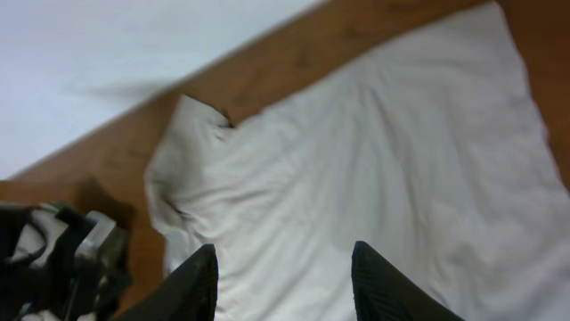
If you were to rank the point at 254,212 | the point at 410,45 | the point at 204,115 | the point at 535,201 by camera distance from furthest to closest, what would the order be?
1. the point at 204,115
2. the point at 254,212
3. the point at 410,45
4. the point at 535,201

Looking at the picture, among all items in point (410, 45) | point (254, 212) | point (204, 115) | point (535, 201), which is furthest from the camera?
point (204, 115)

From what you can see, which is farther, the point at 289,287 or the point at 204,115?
the point at 204,115

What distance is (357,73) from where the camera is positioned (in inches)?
17.98

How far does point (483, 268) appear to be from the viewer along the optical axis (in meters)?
0.35

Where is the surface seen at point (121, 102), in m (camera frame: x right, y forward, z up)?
(-0.366, 0.655, 0.128)

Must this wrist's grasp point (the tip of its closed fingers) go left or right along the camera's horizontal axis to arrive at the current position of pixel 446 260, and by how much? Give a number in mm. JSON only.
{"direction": "right", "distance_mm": 213}

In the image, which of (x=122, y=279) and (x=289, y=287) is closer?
(x=289, y=287)

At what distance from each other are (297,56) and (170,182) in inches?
14.24

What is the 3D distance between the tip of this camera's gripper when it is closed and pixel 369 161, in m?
0.36

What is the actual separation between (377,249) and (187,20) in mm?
464

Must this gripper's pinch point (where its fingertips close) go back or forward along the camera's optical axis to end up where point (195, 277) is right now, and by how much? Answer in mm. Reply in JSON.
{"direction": "back", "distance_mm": 24}

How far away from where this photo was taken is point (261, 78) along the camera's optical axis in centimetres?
53.6

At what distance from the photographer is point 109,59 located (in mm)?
514

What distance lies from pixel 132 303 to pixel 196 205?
0.27 meters

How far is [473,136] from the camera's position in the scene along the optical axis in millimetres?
375

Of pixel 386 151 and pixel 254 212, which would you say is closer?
pixel 386 151

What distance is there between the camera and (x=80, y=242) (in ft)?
1.23

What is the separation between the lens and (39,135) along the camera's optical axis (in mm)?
706

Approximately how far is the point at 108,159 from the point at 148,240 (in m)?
0.24

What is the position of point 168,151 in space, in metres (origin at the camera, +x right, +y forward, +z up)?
(-0.244, 0.620, 0.017)

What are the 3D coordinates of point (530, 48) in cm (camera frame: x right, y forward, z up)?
(31.1, 35.9, 13.8)

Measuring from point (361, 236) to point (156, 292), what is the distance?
0.40 m

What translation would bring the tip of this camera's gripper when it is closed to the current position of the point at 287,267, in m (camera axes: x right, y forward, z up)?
(0.008, 0.372, -0.141)

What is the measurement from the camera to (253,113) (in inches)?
21.03

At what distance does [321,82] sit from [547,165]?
0.32m

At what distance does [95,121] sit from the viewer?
70.4 centimetres
